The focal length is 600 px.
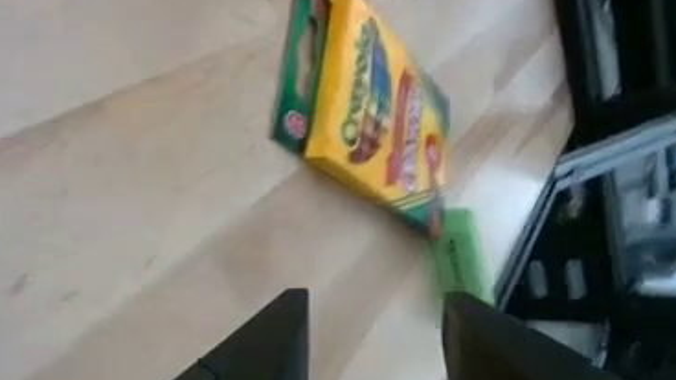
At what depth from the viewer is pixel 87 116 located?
0.14 meters

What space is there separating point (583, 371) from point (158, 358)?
110 mm

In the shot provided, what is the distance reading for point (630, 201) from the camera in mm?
636

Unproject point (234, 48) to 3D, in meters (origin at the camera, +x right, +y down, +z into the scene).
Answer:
(-0.032, -0.043, 0.182)

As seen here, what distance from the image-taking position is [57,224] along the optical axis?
0.425 ft

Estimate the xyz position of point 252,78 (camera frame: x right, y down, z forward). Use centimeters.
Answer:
(-2.7, -3.5, 18.8)

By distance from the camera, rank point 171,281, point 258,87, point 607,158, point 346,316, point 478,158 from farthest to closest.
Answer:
point 607,158
point 478,158
point 346,316
point 258,87
point 171,281

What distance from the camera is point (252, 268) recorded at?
18.2cm

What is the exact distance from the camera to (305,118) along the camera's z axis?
0.683ft

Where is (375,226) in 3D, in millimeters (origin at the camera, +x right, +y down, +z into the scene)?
(15, 15, 246)

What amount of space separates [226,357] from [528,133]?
1.328ft

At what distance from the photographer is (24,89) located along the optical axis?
12.6 centimetres

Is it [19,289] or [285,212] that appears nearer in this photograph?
[19,289]

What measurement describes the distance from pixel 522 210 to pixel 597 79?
22.7cm

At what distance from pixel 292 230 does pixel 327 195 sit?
2.5 centimetres

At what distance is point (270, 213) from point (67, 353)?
0.257ft

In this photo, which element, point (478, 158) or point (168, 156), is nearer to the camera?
point (168, 156)

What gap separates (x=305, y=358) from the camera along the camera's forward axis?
0.09 metres

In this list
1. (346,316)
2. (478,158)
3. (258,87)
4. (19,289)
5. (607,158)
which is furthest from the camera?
(607,158)

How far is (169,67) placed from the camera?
0.525 ft

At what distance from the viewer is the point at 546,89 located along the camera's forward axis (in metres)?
0.49

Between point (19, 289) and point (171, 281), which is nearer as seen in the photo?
point (19, 289)

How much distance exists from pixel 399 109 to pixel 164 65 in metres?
0.11
